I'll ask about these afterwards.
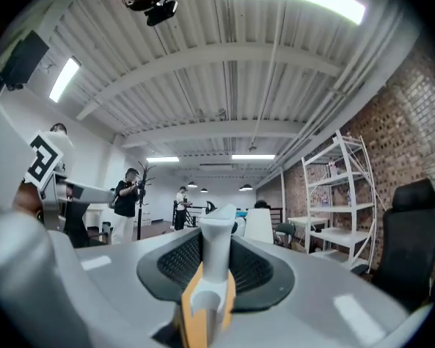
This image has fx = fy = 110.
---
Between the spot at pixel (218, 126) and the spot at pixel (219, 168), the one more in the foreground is the spot at pixel (218, 126).
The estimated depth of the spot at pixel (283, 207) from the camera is 3.42 m.
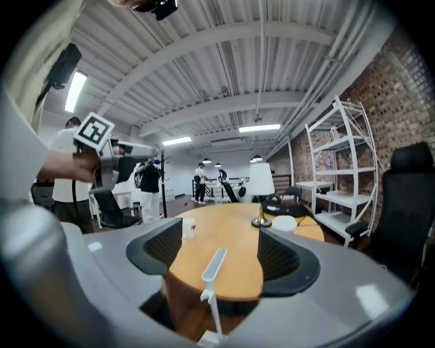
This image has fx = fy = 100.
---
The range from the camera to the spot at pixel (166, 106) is 2.20 m.
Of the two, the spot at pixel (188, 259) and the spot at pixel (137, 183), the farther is the spot at pixel (137, 183).
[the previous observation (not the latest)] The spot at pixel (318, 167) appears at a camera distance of 1.99 m.
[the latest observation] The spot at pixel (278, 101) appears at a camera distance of 1.76 m.
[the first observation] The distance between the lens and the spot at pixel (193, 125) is 2.43 m.
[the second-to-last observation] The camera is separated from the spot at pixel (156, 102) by 1.79 m.
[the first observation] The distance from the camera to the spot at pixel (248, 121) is 2.25 m.
